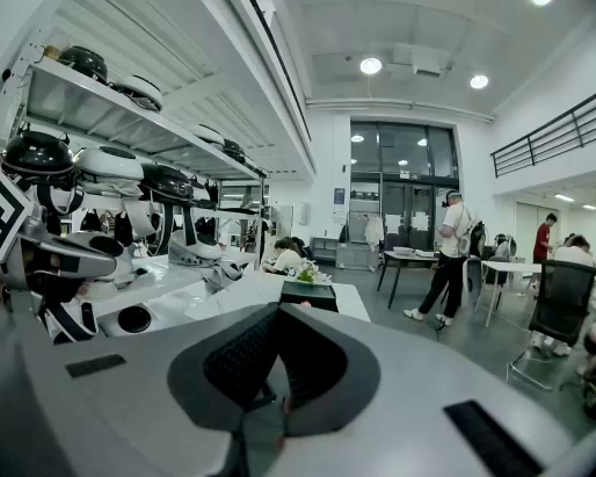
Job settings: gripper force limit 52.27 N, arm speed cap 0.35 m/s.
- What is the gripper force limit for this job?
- 52.27 N
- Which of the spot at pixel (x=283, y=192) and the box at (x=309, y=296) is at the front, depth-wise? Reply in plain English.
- The nearer one is the box at (x=309, y=296).
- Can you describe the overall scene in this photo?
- This is a bright indoor workspace with white walls, a high ceiling and large dark windows at the back. Metal shelves on the left hold black and white equipment with straps, while several people stand or sit around tables on the right. Part of a grey device with a dark opening fills the foreground.
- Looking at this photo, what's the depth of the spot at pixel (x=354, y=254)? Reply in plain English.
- I'd estimate 457 centimeters.
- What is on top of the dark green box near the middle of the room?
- White flowers with green leaves
